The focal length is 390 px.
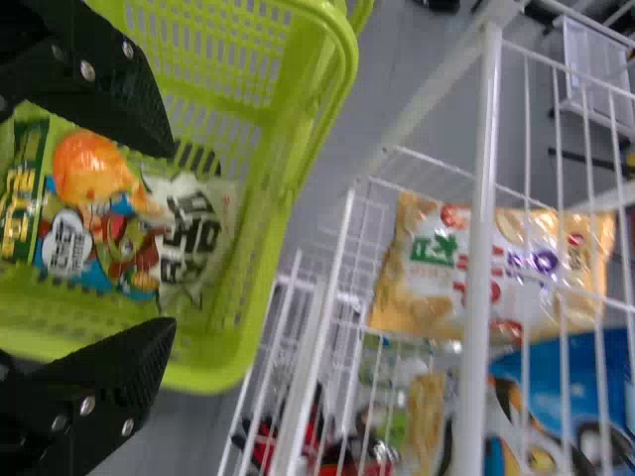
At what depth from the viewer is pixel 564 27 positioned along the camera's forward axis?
1.886 m

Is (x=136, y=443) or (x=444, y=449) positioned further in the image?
(x=136, y=443)

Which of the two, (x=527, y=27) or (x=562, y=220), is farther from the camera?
(x=527, y=27)

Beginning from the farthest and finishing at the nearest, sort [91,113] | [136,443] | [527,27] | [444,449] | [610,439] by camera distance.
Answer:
[527,27], [136,443], [444,449], [610,439], [91,113]

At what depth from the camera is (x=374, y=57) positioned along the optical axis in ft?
5.223

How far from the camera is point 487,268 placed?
20.5 cm

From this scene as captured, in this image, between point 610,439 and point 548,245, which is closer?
point 610,439

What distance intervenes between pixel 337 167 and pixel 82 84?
1.348 metres

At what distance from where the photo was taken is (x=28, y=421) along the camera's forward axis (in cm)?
9.7

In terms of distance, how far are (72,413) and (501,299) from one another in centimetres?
40.1

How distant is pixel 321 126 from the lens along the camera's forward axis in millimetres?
222

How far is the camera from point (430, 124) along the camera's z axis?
5.248 ft

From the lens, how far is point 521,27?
1916 millimetres

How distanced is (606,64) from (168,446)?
2.356 metres

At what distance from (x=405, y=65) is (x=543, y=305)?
1469 mm

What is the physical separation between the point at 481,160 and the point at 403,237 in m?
0.263

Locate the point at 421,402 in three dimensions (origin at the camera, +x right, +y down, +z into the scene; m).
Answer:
(0.107, 0.180, 0.420)

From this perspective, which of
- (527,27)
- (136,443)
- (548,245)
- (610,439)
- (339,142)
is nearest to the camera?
(610,439)

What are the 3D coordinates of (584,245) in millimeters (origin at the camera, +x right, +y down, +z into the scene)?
(288, 11, 425)

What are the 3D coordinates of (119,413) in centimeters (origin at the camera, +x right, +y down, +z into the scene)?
(-6.3, 5.6, 12.1)

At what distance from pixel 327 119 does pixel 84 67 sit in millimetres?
130

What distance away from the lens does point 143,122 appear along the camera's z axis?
133 mm

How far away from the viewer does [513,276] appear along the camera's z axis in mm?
419
